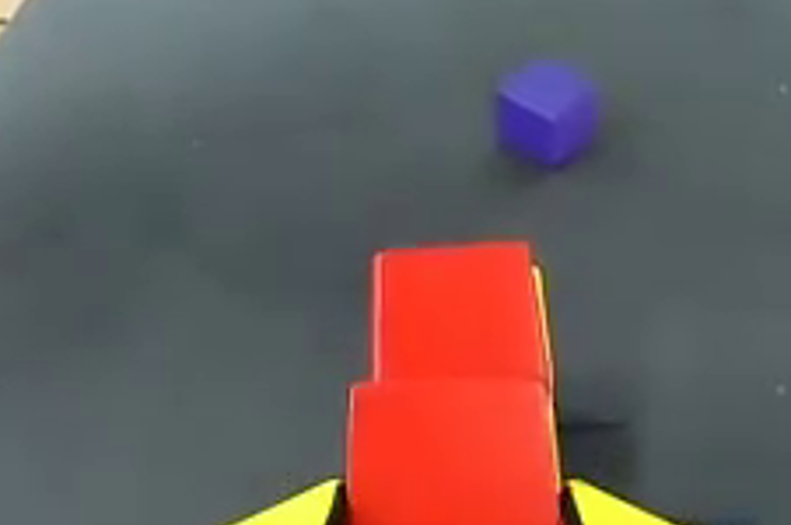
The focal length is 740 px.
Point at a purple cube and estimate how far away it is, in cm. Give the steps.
Location: (547, 106)
Endpoints: (547, 61), (547, 166)
Apparent span = 166 − 61 = 105 px
Actual span ≈ 4.6 cm
Distance from the camera = focal length × actual span ÷ apparent span = 740 × 4.6 ÷ 105 = 32.4 cm
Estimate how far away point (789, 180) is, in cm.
30.6
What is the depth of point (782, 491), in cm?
21.7
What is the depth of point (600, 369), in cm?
25.2
